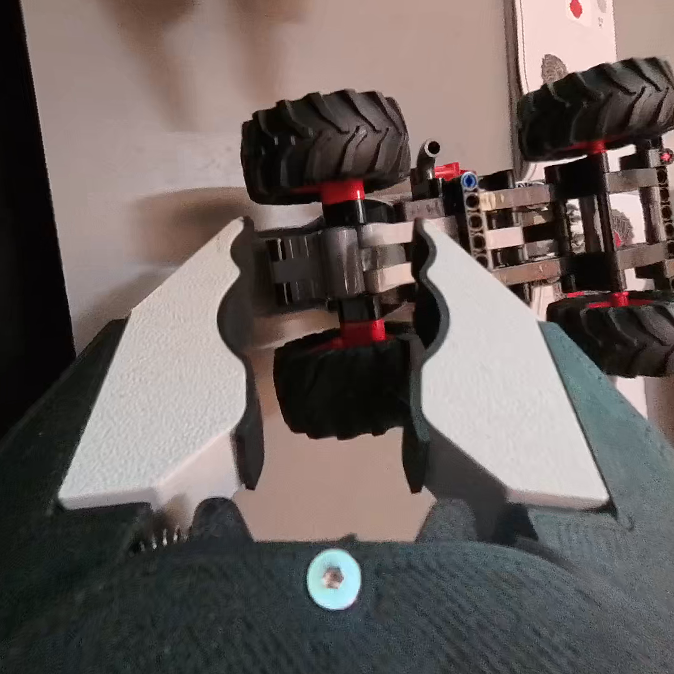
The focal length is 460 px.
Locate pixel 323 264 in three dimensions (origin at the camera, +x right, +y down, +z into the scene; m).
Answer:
(-0.005, -0.024, 0.140)

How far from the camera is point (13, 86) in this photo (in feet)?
0.53

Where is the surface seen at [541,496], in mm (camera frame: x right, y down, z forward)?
(28, 20, 67)

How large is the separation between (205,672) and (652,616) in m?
0.05

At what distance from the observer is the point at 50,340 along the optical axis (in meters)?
0.20

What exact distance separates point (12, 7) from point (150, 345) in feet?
0.57

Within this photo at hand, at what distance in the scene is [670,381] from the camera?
1.297 ft

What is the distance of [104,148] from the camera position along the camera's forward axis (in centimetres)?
17.6

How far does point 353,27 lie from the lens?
226 mm

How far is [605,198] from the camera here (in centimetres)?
16.9

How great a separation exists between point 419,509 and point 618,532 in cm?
21.7

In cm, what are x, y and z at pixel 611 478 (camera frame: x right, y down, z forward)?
(3.8, 1.9, 6.8)

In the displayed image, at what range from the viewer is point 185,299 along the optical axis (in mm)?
96

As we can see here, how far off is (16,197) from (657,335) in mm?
243

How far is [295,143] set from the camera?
12.2cm

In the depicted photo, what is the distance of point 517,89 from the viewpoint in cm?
28.7
